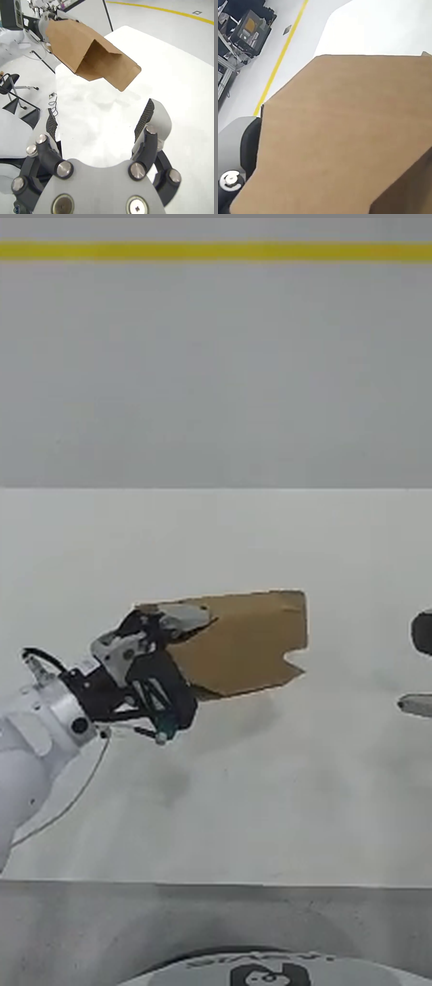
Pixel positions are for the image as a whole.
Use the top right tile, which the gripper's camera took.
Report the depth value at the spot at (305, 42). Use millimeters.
around 2178 millimeters
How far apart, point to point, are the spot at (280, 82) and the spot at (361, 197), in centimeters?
around 208.4 centimeters
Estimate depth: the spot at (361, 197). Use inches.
around 2.7 inches
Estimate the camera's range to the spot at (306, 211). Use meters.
around 0.063 meters
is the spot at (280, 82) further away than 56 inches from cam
yes
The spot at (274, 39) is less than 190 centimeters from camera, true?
no
